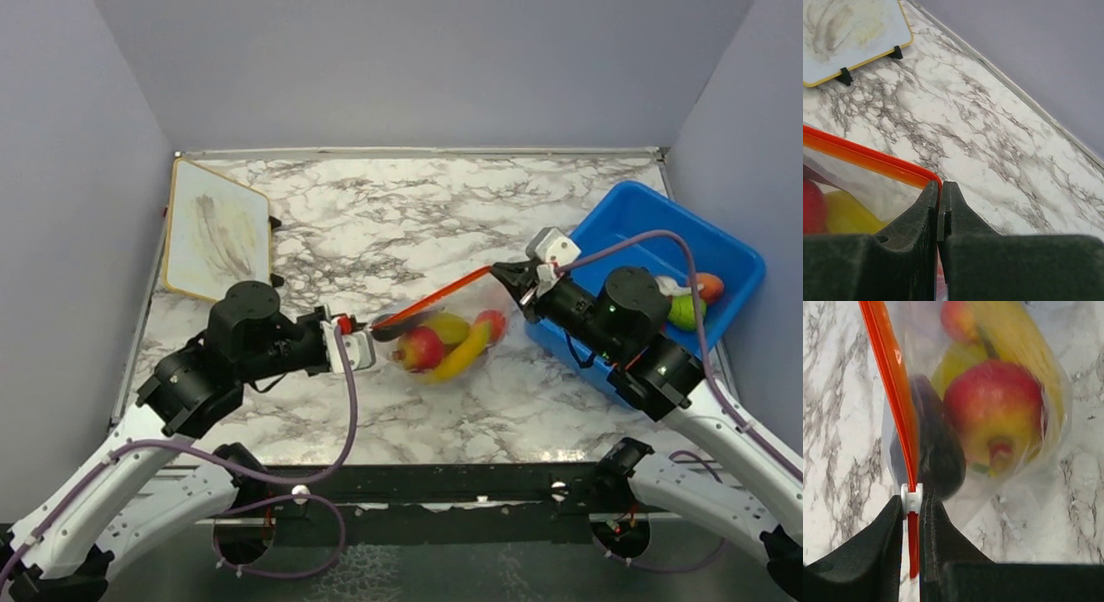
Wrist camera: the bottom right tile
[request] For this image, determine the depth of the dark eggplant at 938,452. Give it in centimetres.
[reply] 17.5 centimeters
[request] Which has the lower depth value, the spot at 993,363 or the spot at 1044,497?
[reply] The spot at 993,363
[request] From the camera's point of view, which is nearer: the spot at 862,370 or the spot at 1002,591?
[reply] The spot at 1002,591
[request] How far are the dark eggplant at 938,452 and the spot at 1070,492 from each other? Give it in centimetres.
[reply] 23.8 centimeters
